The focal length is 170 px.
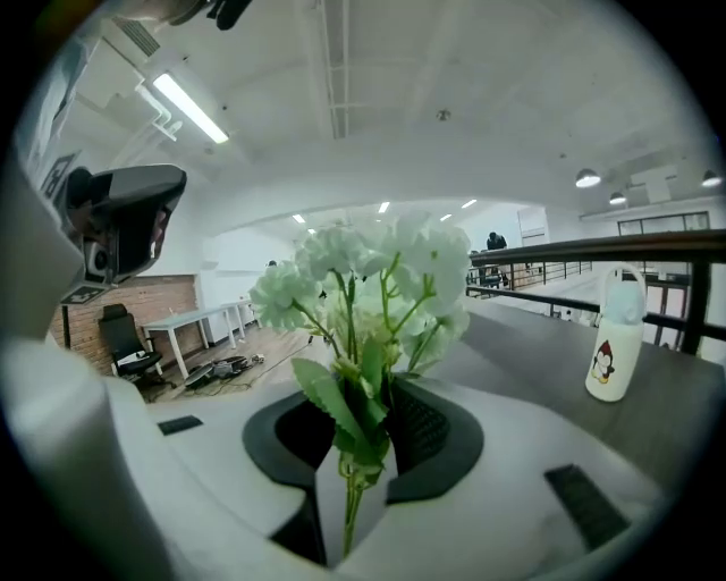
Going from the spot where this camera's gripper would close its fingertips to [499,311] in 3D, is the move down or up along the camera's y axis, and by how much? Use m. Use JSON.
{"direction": "down", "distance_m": 0.054}

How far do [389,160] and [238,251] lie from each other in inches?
156.66

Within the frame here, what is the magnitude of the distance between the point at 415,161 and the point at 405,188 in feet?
1.881

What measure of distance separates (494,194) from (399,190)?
2089 mm

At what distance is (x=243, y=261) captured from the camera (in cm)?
387.0

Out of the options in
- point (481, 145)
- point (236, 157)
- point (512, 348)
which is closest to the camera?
point (512, 348)

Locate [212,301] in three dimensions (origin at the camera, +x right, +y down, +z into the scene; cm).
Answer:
(-307.8, 27.6, 281.8)

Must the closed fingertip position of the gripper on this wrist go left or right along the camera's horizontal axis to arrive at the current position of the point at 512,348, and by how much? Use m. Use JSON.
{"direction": "right", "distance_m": 0.402}

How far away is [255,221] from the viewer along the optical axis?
104.58 inches

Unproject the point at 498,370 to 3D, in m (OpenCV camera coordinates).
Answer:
(0.297, 0.183, 0.300)

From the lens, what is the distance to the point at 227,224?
101.24 inches

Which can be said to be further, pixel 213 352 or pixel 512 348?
pixel 213 352

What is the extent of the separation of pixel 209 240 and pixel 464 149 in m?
5.398

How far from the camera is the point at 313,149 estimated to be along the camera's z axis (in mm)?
2437

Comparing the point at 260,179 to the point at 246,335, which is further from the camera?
the point at 246,335

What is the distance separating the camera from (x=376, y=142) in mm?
2475

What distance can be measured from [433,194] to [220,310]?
430.2 cm

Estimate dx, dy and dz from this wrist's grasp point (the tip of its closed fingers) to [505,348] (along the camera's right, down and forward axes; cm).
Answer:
(38.8, 11.2, 26.4)

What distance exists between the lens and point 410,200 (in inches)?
109.84

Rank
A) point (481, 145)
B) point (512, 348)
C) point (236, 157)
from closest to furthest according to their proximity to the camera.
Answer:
point (512, 348) → point (236, 157) → point (481, 145)

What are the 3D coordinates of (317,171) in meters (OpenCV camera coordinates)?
(-0.800, -1.978, 2.547)

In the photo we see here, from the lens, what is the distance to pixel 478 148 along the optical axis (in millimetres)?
2512

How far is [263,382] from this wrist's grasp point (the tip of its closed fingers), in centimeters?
207.7

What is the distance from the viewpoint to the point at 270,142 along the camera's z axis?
7.168 ft

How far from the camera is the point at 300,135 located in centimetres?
223.3

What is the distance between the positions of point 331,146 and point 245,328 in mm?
4464

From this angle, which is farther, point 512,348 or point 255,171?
point 255,171
